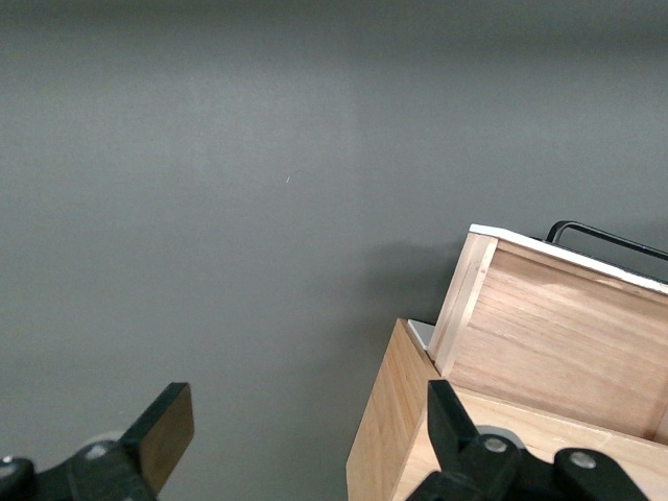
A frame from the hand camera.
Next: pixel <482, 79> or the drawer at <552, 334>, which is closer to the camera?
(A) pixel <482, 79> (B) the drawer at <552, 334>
B

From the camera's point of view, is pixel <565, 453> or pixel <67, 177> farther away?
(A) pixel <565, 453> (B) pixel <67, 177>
B

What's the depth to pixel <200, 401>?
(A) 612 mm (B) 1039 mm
A

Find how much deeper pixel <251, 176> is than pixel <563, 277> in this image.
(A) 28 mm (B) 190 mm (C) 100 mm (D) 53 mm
C

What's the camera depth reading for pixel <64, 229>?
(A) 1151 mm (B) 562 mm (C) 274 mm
B

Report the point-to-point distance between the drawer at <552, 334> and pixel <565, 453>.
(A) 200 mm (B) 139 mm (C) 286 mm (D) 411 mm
D

